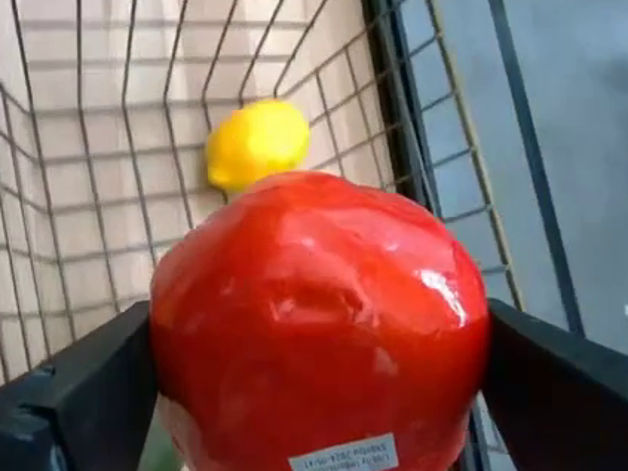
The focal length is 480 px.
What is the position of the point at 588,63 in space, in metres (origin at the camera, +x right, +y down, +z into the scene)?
(1.049, -0.661, 1.969)

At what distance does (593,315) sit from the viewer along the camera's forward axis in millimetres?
1682

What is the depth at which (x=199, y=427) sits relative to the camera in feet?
0.299

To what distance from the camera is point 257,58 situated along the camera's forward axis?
1.033 feet

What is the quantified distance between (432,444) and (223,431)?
3.9 centimetres

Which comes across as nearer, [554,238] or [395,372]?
[395,372]

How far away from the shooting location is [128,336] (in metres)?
0.084

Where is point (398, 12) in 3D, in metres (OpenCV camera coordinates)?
(0.063, -0.169, 0.377)

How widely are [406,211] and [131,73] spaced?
251mm

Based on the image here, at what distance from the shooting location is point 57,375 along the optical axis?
0.068 meters

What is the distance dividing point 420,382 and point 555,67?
2.087 m

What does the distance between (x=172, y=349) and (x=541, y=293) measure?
5.556 feet

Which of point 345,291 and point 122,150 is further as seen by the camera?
point 122,150

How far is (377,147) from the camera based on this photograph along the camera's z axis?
0.360m

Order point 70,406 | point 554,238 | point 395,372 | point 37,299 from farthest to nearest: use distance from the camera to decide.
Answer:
point 554,238 → point 37,299 → point 395,372 → point 70,406

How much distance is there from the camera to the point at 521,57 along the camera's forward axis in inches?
70.93

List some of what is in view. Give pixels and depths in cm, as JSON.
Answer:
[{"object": "big red fruit", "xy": [321, 336], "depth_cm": 8.2}]

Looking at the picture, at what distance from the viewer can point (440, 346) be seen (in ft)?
0.282
